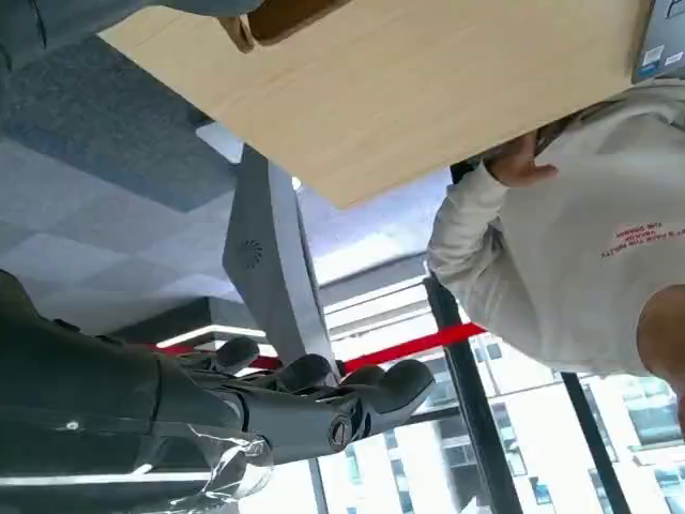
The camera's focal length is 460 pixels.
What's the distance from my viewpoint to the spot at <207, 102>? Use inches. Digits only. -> 15.9
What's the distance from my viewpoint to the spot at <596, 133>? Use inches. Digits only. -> 30.0
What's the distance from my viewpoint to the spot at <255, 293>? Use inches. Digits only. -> 51.5
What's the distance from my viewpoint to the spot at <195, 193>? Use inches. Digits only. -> 71.6
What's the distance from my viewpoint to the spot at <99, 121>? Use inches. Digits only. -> 52.9
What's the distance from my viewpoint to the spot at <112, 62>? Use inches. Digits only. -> 46.3
